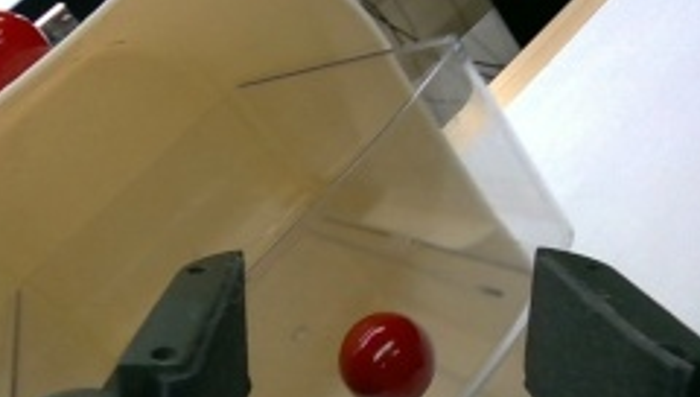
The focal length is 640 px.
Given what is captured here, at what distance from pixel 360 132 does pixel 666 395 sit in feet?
0.492

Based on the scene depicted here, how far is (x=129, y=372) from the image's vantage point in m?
0.071

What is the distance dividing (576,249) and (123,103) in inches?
8.86

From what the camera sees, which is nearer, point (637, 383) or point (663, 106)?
point (637, 383)

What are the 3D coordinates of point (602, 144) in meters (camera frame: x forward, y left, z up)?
(0.381, -0.149, 0.031)

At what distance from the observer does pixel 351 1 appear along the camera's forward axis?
0.516 feet

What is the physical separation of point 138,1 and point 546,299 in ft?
0.341

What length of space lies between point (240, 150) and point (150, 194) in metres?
0.045

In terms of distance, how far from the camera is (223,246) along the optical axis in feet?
0.977

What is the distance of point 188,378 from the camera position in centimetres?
7.0

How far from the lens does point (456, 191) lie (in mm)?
179

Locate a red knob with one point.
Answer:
(386, 357)

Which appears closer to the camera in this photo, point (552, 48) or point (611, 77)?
point (611, 77)

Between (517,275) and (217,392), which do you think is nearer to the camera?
(217,392)

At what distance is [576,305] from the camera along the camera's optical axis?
8.6 cm

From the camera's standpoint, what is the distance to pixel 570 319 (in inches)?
3.46

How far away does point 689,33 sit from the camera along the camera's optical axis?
41.7cm

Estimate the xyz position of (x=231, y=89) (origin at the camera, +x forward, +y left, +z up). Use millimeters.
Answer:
(269, 50, 45)
